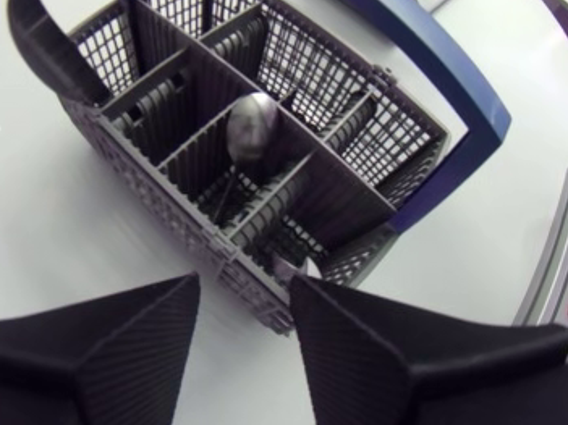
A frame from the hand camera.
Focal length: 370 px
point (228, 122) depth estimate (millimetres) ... 187
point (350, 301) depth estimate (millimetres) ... 79
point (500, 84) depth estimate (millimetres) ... 425
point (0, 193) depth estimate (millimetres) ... 250
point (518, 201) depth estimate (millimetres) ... 369
